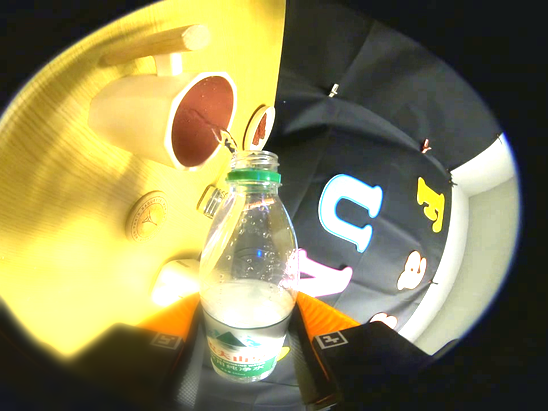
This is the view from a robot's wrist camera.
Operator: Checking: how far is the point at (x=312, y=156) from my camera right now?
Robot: about 79.5 cm
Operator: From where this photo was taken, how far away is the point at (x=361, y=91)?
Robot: about 72.0 cm
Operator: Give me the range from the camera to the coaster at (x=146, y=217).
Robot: about 23.8 cm
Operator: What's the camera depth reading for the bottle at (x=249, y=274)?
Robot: about 9.0 cm
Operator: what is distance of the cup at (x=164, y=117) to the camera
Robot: about 5.8 cm
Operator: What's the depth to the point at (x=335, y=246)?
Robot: about 70.6 cm
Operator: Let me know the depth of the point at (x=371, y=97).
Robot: about 72.8 cm
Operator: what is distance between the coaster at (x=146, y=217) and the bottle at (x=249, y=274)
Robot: about 23.4 cm
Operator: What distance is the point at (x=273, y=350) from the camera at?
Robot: about 9.2 cm
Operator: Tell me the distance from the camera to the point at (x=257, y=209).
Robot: about 9.9 cm
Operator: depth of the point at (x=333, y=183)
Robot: about 77.2 cm
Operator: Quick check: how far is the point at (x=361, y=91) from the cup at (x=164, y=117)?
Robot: about 105.9 cm
